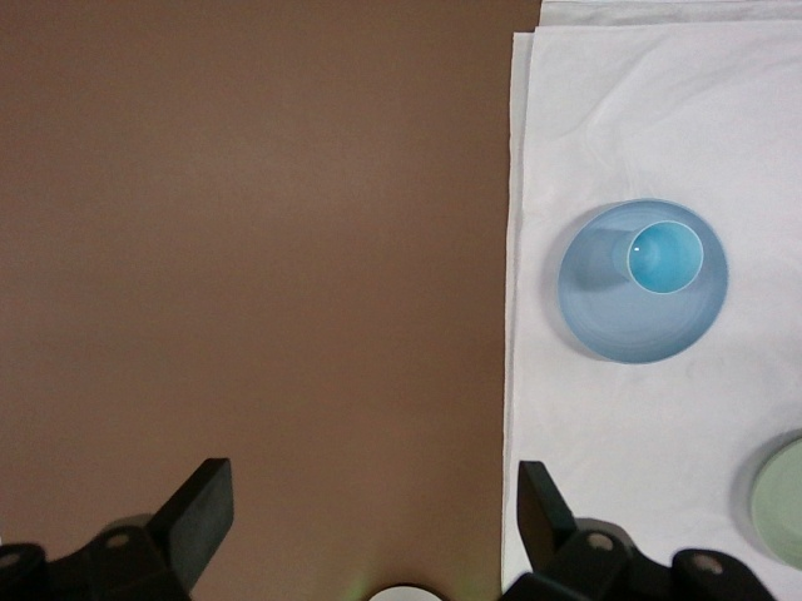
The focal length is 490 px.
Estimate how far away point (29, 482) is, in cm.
72.1
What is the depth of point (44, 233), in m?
0.652
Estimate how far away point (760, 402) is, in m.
0.602
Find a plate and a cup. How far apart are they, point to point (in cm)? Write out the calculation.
Plate: at (630, 324), depth ≈ 59.2 cm
Cup: at (661, 256), depth ≈ 55.7 cm
Gap in the image plane ≈ 8.3 cm
Depth gap = 59.2 − 55.7 = 3.5 cm
Distance = √(gap in the image plane² + depth gap²) = √(8.3² + 3.5²) = 9.0 cm
